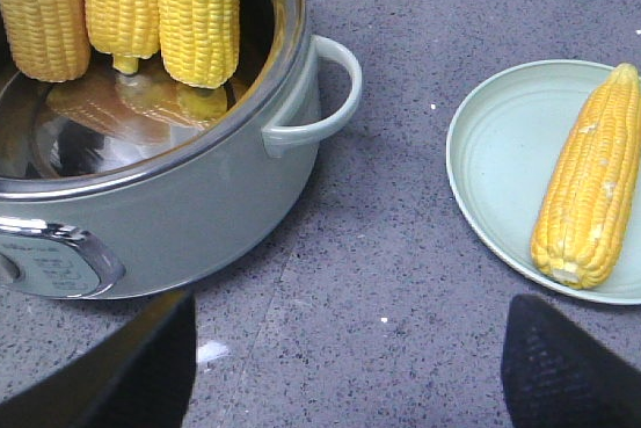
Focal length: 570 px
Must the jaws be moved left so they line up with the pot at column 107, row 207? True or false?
True
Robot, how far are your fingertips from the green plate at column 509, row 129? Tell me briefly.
The gap is 13.5 inches.
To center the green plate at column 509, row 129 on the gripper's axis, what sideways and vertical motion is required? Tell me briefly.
It's 4.7 inches to the right and 1.6 inches down.
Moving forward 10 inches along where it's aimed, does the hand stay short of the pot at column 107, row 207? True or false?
False
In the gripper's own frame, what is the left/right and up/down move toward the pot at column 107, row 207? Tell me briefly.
Go 4.4 inches to the left and 1.1 inches down.
